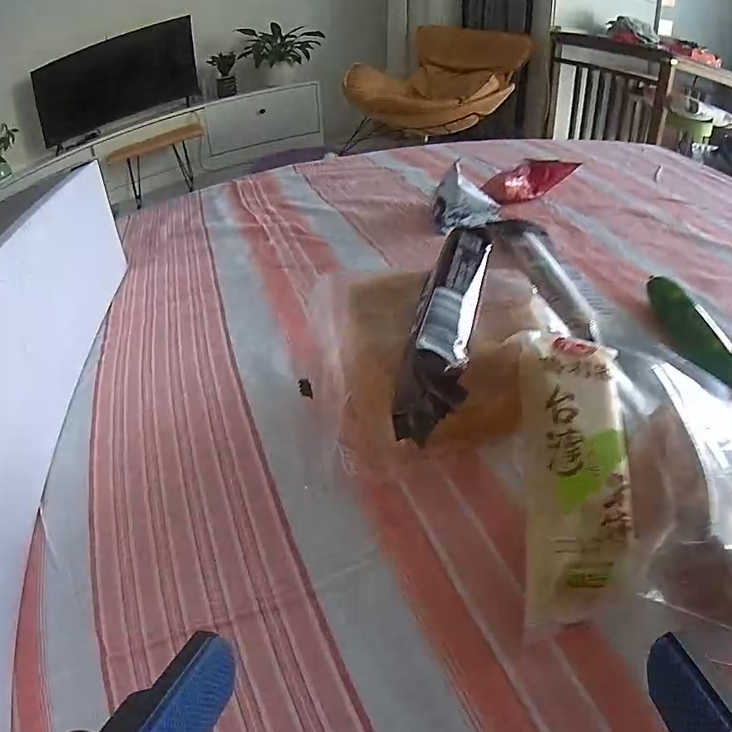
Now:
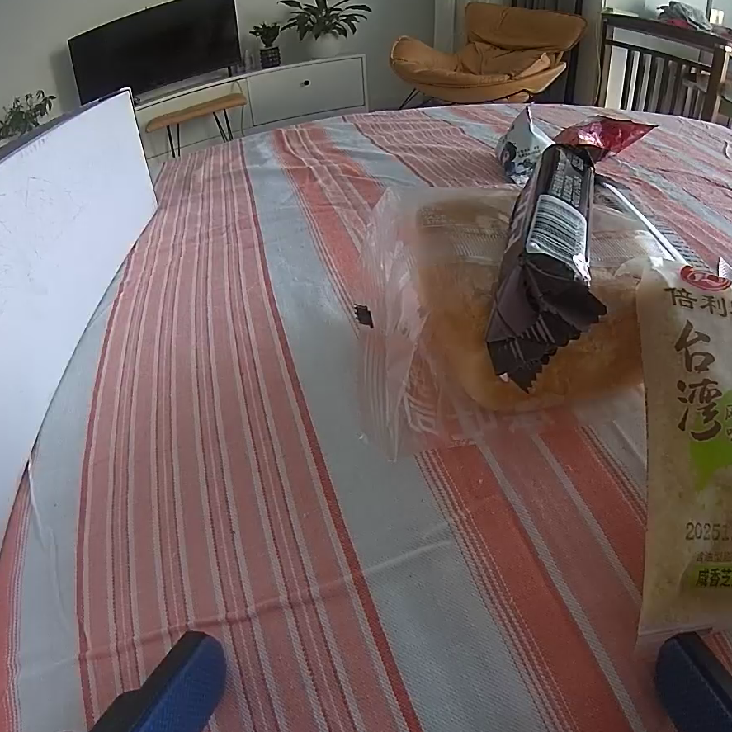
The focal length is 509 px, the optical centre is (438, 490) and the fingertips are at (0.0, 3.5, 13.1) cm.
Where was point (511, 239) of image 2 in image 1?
[413, 328]
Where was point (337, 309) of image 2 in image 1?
[288, 371]
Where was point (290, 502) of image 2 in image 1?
[256, 531]
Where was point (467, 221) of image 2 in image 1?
[386, 303]
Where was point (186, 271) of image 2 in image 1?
[159, 335]
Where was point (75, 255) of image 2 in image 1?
[61, 326]
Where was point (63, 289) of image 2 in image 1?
[53, 356]
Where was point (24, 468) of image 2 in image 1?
[36, 512]
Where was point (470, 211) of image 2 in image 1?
[389, 292]
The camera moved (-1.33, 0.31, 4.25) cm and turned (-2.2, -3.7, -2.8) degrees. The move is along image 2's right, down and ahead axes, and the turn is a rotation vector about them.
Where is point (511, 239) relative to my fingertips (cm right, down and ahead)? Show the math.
Same point in image 1: (413, 328)
Lens distortion: too large to triangulate
Depth ≈ 11.6 cm
Right of the camera ≈ 1.9 cm
Down from the camera ≈ -6.3 cm
Offset = (right, down, depth) − fingertips = (1.9, -6.3, 11.6) − (0.0, 3.5, 13.1) = (1.9, -9.8, -1.5) cm
Between the fingers? no
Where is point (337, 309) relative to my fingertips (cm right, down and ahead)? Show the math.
Same point in image 1: (288, 371)
Lens distortion: too large to triangulate
Depth ≈ 19.1 cm
Right of the camera ≈ -4.0 cm
Down from the camera ≈ -7.2 cm
Offset = (right, down, depth) − fingertips = (-4.0, -7.2, 19.1) − (0.0, 3.5, 13.1) = (-4.0, -10.7, 6.0) cm
Between the fingers? no
